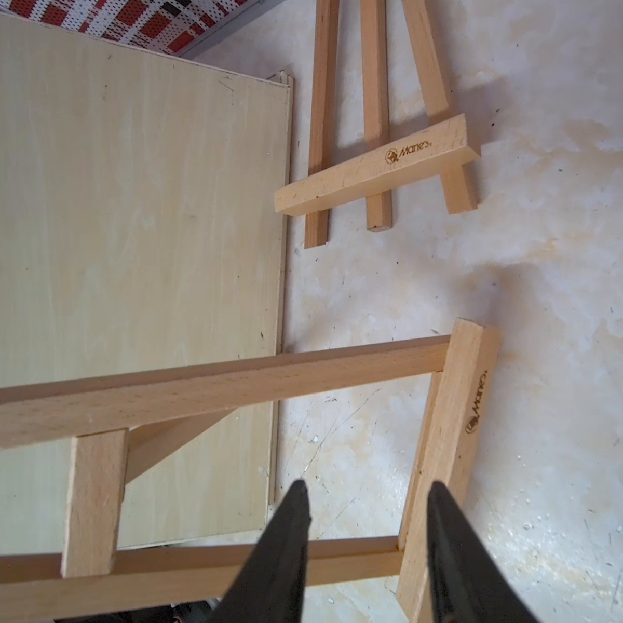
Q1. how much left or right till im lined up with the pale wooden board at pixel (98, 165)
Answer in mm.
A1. 241 mm to the left, roughly.

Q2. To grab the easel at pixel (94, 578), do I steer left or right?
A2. Pretty sure it's left.

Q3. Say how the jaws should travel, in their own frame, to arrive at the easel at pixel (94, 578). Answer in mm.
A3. Move 115 mm to the left, 78 mm down and 22 mm forward.

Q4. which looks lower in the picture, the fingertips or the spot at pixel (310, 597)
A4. In the picture, the spot at pixel (310, 597) appears lower than the fingertips.

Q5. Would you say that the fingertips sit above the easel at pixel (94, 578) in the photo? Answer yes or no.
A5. Yes.

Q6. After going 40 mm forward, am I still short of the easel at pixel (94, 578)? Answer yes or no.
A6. no

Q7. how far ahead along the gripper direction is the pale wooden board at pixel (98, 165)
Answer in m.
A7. 0.272 m more.

